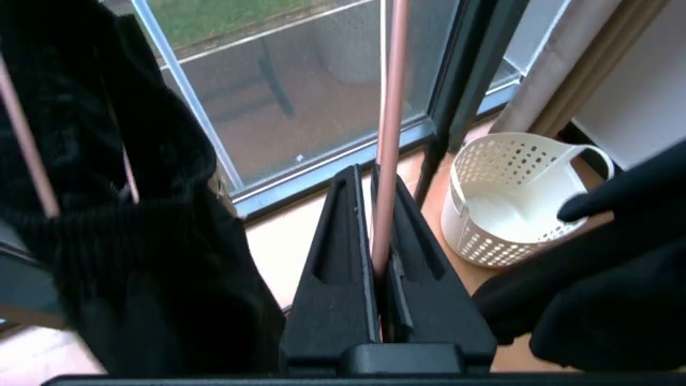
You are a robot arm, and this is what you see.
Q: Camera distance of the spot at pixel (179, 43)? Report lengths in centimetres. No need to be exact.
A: I'd estimate 78cm.
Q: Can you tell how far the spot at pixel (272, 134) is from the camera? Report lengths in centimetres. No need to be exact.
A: Estimated at 115cm.
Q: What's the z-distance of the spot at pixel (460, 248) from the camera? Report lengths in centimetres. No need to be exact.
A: I'd estimate 115cm.
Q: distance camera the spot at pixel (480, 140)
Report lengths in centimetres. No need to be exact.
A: That's 111cm.
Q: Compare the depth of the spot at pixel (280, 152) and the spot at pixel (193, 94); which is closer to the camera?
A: The spot at pixel (193, 94) is in front.
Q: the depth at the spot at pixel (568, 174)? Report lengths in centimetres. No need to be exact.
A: I'd say 107cm.
